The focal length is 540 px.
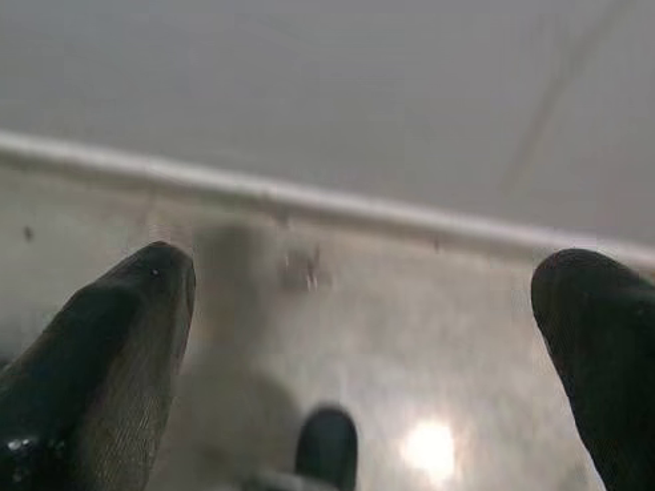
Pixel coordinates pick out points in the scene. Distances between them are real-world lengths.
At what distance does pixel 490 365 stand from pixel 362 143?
0.339 m

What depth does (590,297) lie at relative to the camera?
0.083m

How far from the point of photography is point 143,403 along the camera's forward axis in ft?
0.246

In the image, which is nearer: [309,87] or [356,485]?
[309,87]

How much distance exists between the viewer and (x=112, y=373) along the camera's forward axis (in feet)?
0.206

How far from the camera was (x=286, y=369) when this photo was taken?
659 millimetres

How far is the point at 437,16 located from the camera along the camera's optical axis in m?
0.300

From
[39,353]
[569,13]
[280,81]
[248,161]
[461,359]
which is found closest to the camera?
[39,353]

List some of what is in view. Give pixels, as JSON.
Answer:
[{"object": "ring", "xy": [300, 273]}]

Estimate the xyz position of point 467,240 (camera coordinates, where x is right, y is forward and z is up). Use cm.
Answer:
(16.3, 62.7, 0.6)

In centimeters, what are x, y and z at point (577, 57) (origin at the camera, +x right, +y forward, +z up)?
(14.3, 30.9, 10.8)

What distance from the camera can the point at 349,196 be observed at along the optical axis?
0.602 m

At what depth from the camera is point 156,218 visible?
0.707 m

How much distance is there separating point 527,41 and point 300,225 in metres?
0.426

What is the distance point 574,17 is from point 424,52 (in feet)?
0.280

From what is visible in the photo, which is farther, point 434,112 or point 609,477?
point 434,112

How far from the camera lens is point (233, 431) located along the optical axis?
2.115 ft

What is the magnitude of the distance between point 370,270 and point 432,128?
0.290m
